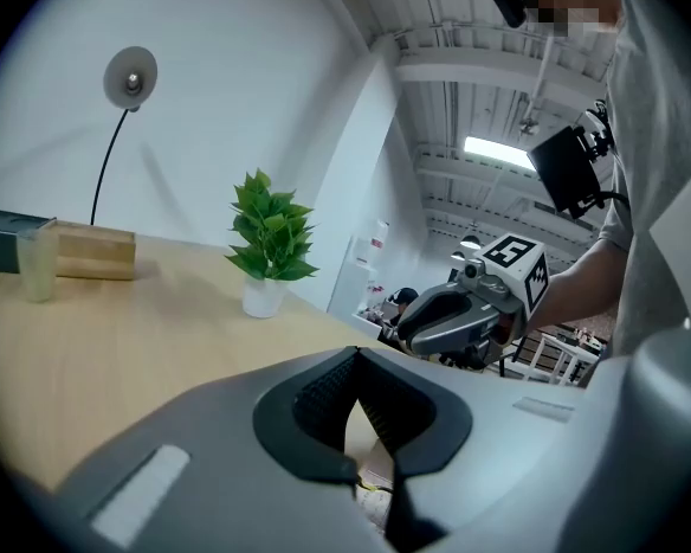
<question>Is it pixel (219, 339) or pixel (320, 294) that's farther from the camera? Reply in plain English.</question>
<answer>Of pixel (219, 339) and pixel (320, 294), the one sitting further away is pixel (320, 294).</answer>
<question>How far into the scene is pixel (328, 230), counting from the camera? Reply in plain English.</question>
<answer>Relative to the camera, pixel (328, 230) sits at a depth of 1150 mm.</answer>
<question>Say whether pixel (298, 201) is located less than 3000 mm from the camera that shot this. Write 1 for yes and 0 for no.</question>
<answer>1</answer>
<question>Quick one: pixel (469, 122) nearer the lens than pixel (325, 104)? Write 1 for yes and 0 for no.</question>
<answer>0</answer>
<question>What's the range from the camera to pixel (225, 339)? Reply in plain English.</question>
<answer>Seen from the camera, pixel (225, 339) lies at a depth of 253 mm.</answer>
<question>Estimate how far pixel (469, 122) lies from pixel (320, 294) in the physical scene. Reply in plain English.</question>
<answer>The vector from pixel (320, 294) to pixel (469, 122) has a length of 2739 mm.</answer>
